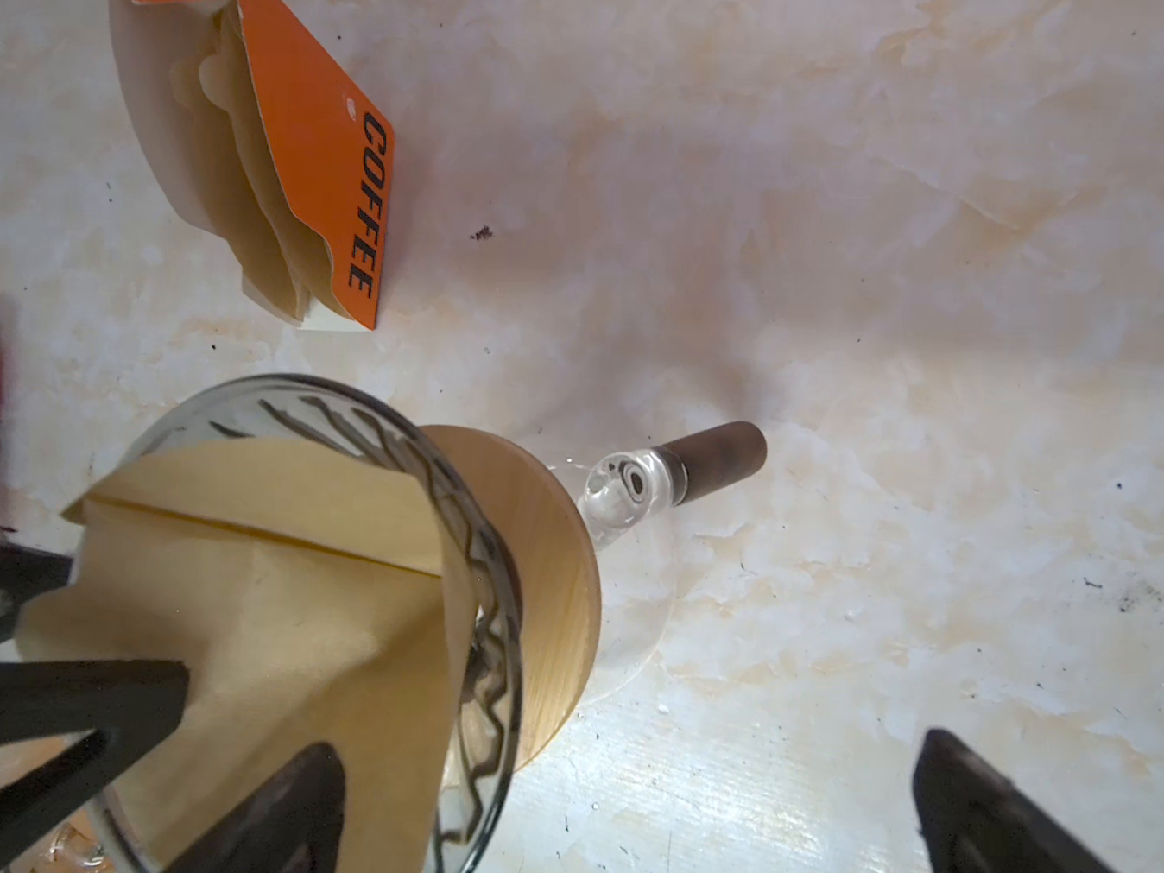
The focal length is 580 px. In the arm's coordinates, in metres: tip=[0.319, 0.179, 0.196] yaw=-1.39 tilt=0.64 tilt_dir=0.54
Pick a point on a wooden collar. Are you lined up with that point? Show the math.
Wooden collar: at (547, 572)
Going straight down, the gripper lands at: (719, 602)
Gap right in the image ≈ -0.037 m
Gap up in the image ≈ 0.023 m
Image right, in the arm's axes = (cos(yaw), sin(yaw)) = (cos(-1.39), sin(-1.39)) = (0.180, -0.984)
Image up, in the arm's axes = (-sin(yaw), cos(yaw)) = (0.984, 0.180)
Move = gap right * image right + gap up * image up = -0.037 * (0.180, -0.984) + 0.023 * (0.984, 0.180) = (0.016, 0.041) m
Target = tip + move = (0.319, 0.179) + (0.016, 0.041) = (0.335, 0.220) m
Length of the move = sqrt(0.016^2 + 0.041^2) = 0.044 m
Lined up (within 0.02 m)? 0.044 >= 0.02, so no
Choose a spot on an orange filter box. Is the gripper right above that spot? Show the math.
Orange filter box: at (323, 149)
Going straight down, the gripper lands at: (719, 602)
Gap right in the image ≈ -0.171 m
Gap up in the image ≈ 0.194 m
Image right, in the arm's axes = (cos(yaw), sin(yaw)) = (cos(-1.39), sin(-1.39)) = (0.180, -0.984)
Image up, in the arm's axes = (-sin(yaw), cos(yaw)) = (0.984, 0.180)
Move = gap right * image right + gap up * image up = -0.171 * (0.180, -0.984) + 0.194 * (0.984, 0.180) = (0.160, 0.203) m
Target = tip + move = (0.319, 0.179) + (0.160, 0.203) = (0.479, 0.382) m
Length of the move = sqrt(0.160^2 + 0.203^2) = 0.258 m
Lined up (within 0.02 m)? 0.258 >= 0.02, so no
